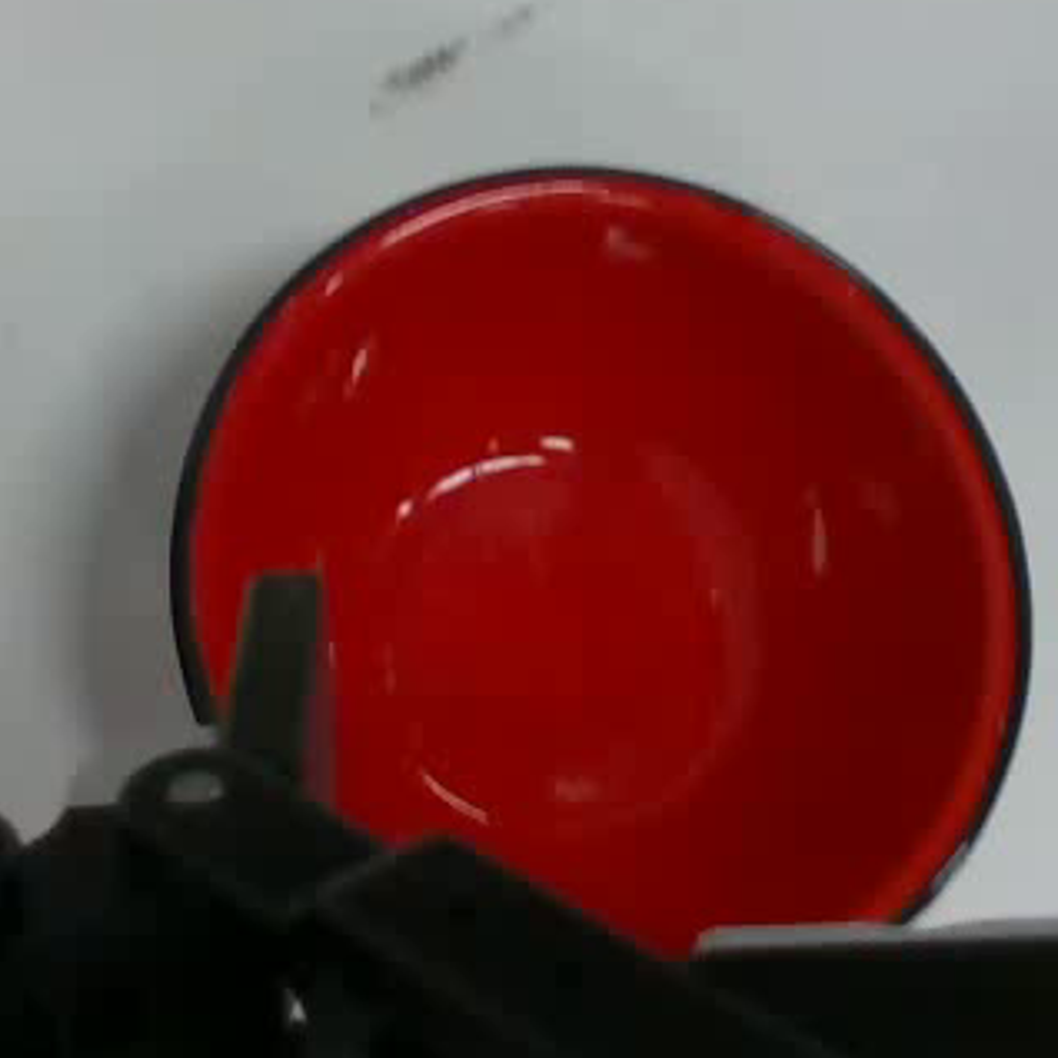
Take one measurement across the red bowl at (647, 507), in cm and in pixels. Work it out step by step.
Actual size ≈ 16.2 cm
Edges: (219, 383), (1019, 705)
Size in the image = √((1019 - 219)² + (705 - 383)²) = 862 px
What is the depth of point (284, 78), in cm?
46.4
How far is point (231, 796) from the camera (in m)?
0.133
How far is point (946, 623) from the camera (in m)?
0.390
